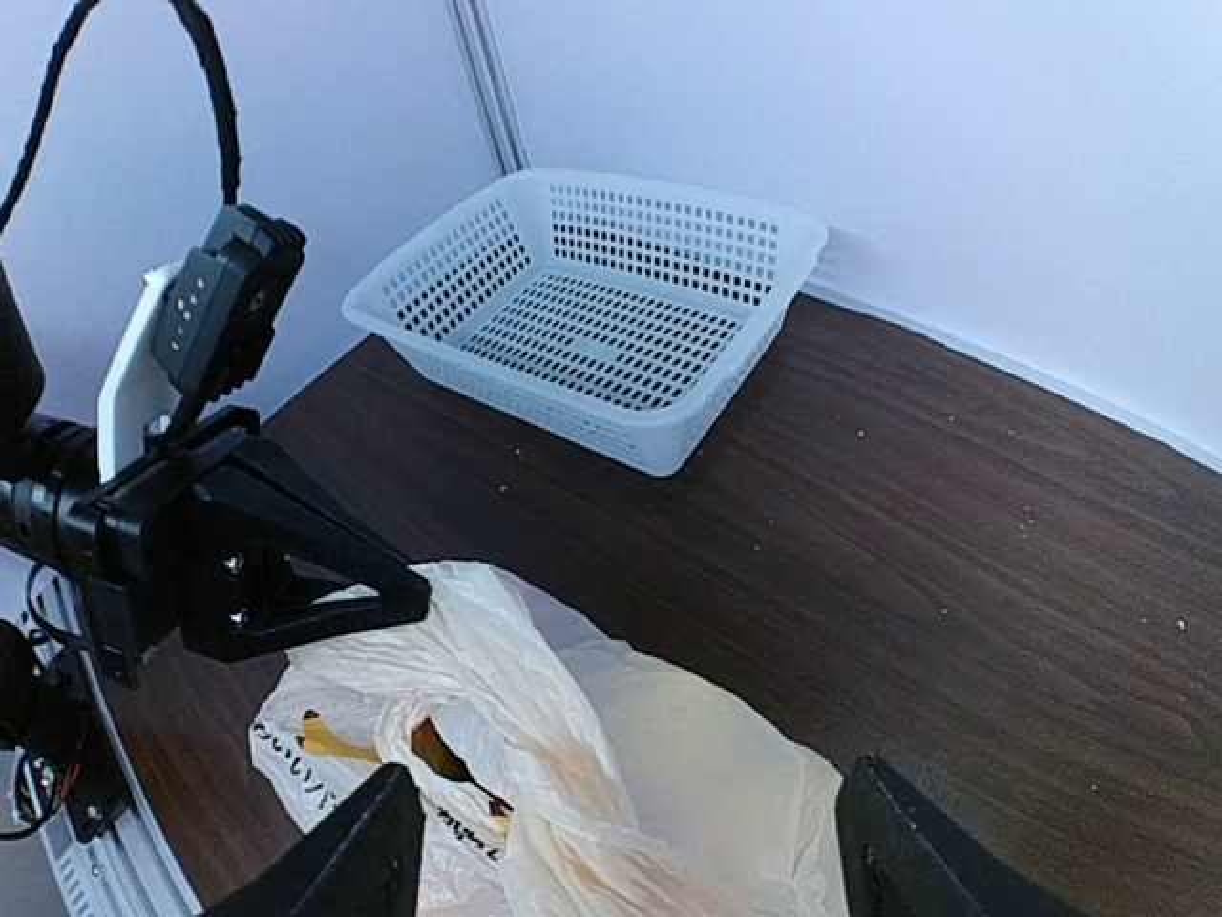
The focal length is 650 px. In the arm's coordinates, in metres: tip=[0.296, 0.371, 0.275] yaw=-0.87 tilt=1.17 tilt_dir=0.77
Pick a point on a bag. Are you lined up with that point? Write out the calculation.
Bag: pixel (596, 784)
Spot straight below the gripper: (674, 853)
Gap right in the picture ≈ -0.019 m
Gap up in the picture ≈ 0.018 m
Picture right, in the arm's axes = (cos(yaw), sin(yaw)) = (cos(-0.87), sin(-0.87)) = (0.645, -0.764)
Picture up, in the arm's axes = (-sin(yaw), cos(yaw)) = (0.764, 0.645)
Move = gap right × picture right + gap up × picture up = -0.019 × (0.645, -0.764) + 0.018 × (0.764, 0.645) = (0.001, 0.026) m
Target = tip + move = (0.296, 0.371) + (0.001, 0.026) = (0.297, 0.397) m
Distance to move = √(0.001² + 0.026²) = 0.026 m
Lined up (within 0.02 m)? 0.026 ≥ 0.02, so no
